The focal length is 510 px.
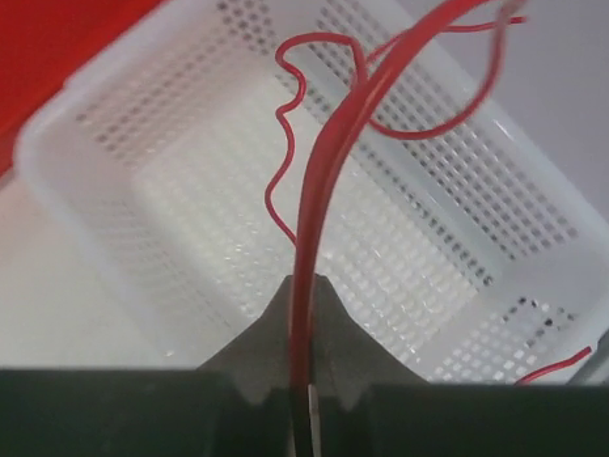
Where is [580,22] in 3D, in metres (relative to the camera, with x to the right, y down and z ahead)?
(0.144, -0.107, 0.262)

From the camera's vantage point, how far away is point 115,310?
437 millimetres

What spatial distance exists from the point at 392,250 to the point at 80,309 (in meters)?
0.27

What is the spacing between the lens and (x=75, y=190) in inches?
13.91

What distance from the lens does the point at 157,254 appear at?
398 mm

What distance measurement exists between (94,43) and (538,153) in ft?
1.09

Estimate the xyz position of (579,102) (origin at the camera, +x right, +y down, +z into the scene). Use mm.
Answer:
(165, -75, 301)

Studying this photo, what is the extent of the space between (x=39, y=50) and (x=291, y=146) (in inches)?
9.87

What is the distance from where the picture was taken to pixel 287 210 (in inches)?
17.54

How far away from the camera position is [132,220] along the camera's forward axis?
1.334ft

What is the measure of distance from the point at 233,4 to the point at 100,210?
18.6 centimetres

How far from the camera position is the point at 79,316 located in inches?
17.15

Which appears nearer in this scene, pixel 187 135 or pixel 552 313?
pixel 552 313

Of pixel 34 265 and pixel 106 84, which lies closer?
pixel 106 84

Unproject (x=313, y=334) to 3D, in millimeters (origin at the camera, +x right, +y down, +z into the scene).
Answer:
(2, 20, 97)

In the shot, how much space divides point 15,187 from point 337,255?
29.1 centimetres

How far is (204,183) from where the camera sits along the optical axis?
1.470ft

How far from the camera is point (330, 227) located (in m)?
0.45

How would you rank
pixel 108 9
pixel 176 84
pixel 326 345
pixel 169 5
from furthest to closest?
pixel 108 9 → pixel 176 84 → pixel 169 5 → pixel 326 345

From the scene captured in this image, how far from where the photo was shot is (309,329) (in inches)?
3.95

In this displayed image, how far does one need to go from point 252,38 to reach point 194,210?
6.08 inches

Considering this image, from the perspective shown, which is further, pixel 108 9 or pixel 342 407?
pixel 108 9

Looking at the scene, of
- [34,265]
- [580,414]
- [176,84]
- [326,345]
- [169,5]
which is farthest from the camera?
[34,265]
